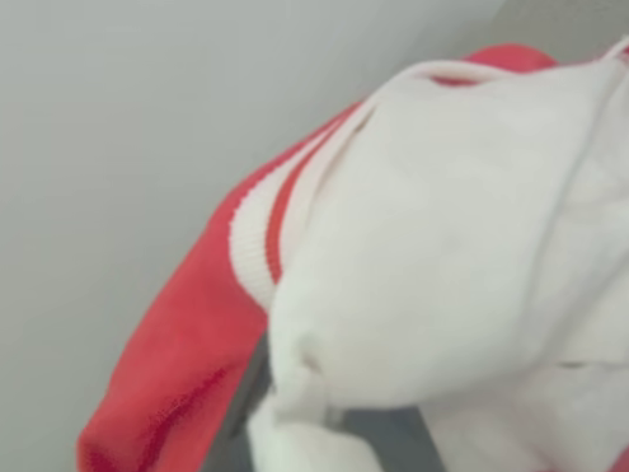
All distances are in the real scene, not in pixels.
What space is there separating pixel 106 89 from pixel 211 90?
0.09m

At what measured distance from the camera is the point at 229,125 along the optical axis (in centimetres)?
56.2

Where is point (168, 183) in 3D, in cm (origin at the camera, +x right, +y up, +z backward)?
(-12.5, 4.5, -54.8)

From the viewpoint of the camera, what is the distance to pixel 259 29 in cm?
53.8

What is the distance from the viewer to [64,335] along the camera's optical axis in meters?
0.55

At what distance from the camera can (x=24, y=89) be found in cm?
44.0

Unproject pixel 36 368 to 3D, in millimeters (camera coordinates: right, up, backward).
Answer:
(-243, -116, -545)

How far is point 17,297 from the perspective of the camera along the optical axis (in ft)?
1.65

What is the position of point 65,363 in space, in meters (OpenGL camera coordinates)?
(-0.225, -0.115, -0.562)

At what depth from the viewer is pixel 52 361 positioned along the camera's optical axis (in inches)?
21.76

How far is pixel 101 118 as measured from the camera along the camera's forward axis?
483 mm

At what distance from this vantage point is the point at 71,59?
0.45 meters

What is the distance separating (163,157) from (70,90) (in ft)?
0.31

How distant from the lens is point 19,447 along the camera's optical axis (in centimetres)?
57.2
